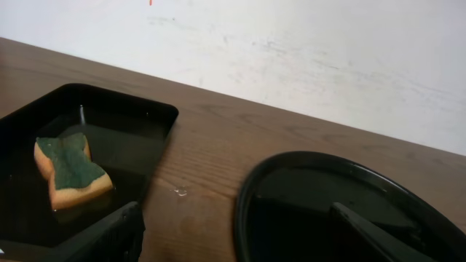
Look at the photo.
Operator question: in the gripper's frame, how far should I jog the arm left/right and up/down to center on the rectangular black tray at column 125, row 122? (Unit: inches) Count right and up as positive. [-7.2, -3.5]
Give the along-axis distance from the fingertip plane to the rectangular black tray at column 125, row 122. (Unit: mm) 291
